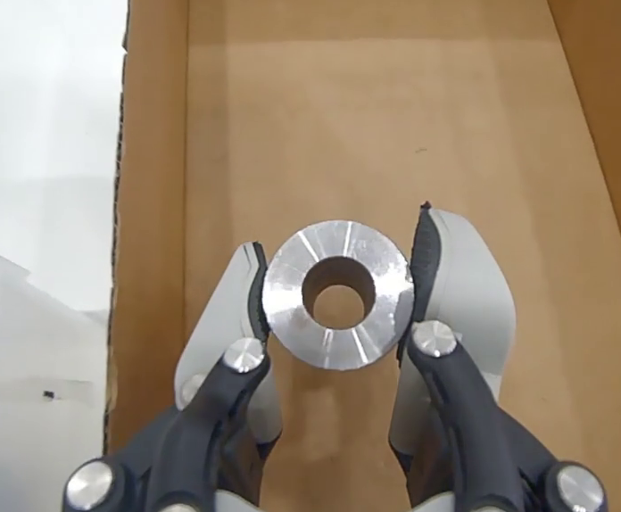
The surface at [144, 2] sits 6 inches from the camera.
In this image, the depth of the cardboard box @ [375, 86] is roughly 8 inches.
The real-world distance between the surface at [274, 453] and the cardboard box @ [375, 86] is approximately 7 inches.
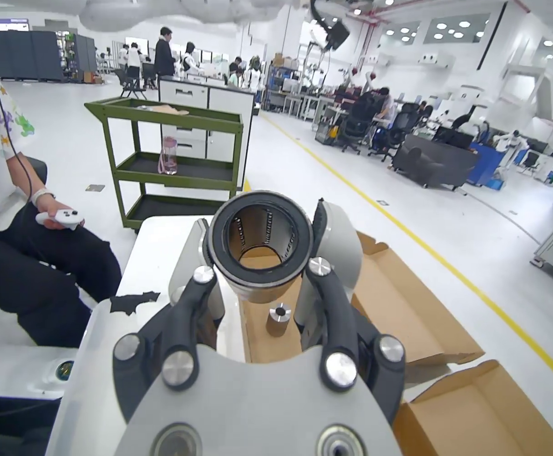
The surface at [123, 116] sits 36 inches from the camera.
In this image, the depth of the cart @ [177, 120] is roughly 38 inches.
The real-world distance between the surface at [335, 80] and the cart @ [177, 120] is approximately 224 inches.
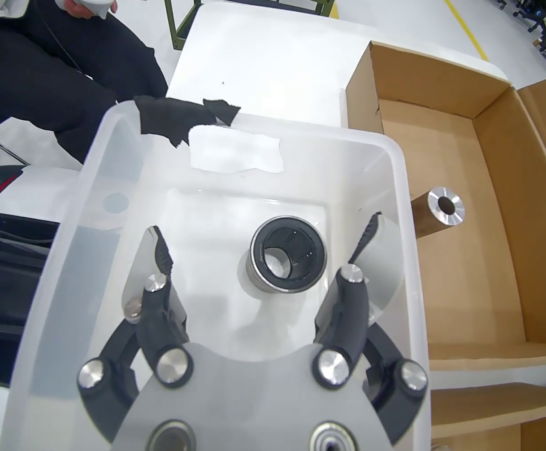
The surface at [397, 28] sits 57 inches from the camera.
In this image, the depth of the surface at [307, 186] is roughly 8 inches.
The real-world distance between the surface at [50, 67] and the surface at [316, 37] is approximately 19 inches.
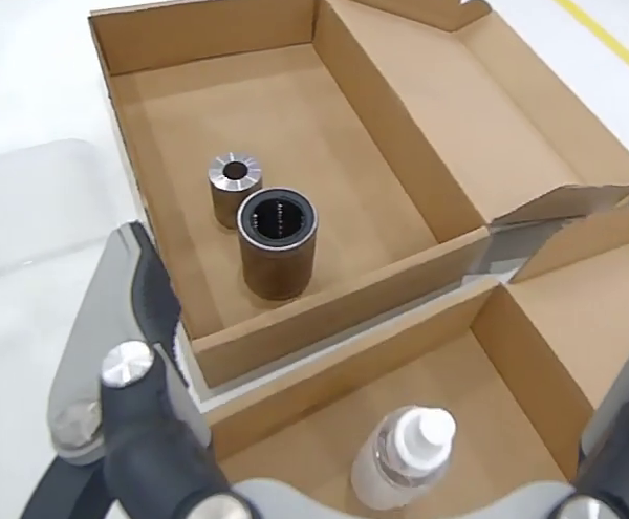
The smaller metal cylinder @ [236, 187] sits 15 inches from the camera.
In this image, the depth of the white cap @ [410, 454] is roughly 9 inches.
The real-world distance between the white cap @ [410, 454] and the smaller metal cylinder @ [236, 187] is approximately 9 inches.
